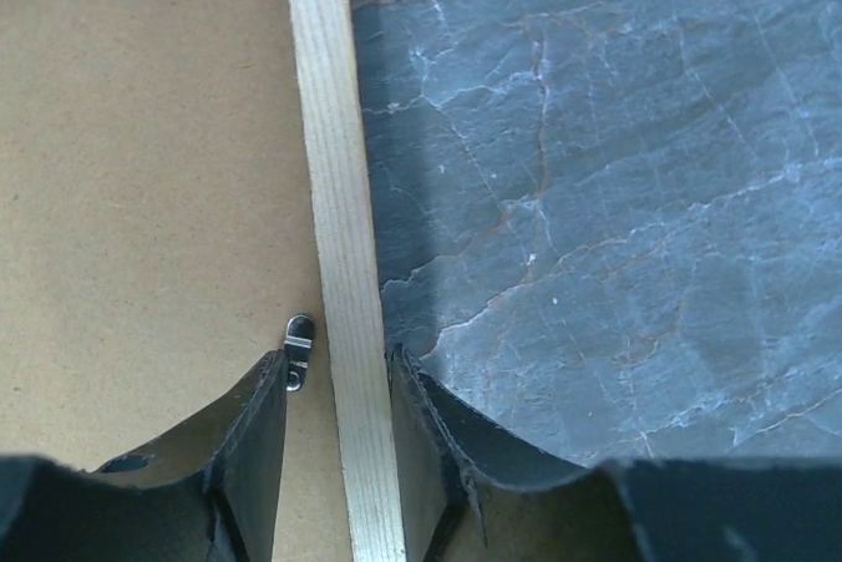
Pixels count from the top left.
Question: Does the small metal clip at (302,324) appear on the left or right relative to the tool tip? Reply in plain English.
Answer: Left.

